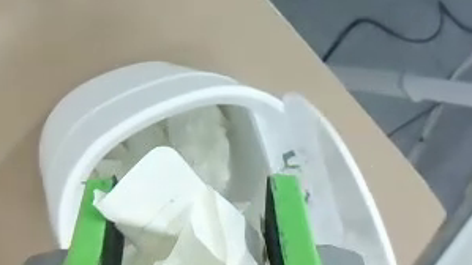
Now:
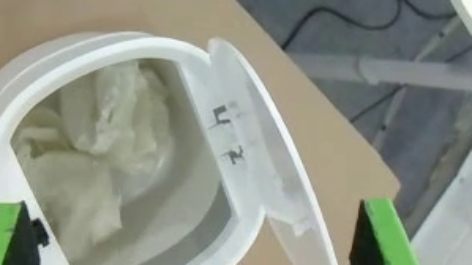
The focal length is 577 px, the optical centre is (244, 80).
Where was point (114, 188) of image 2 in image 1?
hidden
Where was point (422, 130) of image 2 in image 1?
[459, 143]
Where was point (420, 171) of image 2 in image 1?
[456, 184]
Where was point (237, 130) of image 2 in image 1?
[305, 174]
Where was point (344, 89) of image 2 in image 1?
[386, 103]
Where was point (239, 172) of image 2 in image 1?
hidden
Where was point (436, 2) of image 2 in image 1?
out of view
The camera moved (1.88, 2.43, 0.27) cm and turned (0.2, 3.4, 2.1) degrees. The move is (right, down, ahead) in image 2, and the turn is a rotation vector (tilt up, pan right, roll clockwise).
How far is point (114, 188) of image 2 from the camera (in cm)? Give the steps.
Match in image 1: hidden, so can't triangulate
Depth by eye ~ 37.9 cm
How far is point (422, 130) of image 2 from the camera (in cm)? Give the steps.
Match in image 1: (459, 143)
Lens distortion: too large to triangulate
Depth by eye ~ 175.5 cm
